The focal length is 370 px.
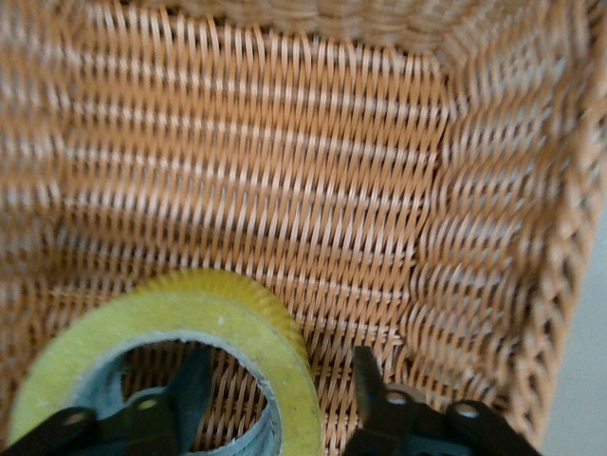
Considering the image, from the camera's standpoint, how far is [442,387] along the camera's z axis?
151 mm

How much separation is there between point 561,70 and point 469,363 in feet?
0.367

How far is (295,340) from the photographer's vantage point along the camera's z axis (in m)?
0.150

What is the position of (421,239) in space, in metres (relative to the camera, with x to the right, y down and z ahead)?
(0.055, 0.005, 0.174)

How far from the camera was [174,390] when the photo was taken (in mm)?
121

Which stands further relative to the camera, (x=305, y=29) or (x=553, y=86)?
(x=305, y=29)

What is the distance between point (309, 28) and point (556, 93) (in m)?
0.101

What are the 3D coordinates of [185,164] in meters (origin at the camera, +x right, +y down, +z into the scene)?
(-0.055, -0.030, 0.168)

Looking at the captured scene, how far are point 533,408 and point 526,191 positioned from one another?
75 mm

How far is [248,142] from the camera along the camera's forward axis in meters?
0.169

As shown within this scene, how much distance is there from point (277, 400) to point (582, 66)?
0.158m

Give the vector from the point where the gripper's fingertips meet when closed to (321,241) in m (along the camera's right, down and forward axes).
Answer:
(0.018, -0.054, 0.012)

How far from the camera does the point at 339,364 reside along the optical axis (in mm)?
179

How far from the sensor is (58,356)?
0.426 feet

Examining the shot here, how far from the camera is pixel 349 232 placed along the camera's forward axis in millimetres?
174

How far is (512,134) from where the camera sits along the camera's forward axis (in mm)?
143

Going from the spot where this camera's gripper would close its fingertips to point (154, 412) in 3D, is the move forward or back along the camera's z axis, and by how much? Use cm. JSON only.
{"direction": "back", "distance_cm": 5.6}

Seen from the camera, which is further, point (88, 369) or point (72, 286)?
point (72, 286)

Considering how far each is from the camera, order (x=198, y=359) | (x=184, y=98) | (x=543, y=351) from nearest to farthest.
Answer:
(x=543, y=351)
(x=198, y=359)
(x=184, y=98)

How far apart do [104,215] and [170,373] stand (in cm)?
8.3

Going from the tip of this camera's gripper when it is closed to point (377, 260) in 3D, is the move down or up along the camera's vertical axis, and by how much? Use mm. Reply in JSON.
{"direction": "up", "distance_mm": 45}

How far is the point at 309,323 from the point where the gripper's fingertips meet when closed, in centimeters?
2.3

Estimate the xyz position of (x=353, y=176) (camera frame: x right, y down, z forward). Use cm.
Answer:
(2.2, -2.5, 17.2)

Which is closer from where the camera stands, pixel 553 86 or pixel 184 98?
pixel 553 86

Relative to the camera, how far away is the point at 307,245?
0.574ft

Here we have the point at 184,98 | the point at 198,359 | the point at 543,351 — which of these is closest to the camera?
the point at 543,351

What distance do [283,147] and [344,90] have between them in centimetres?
3.8
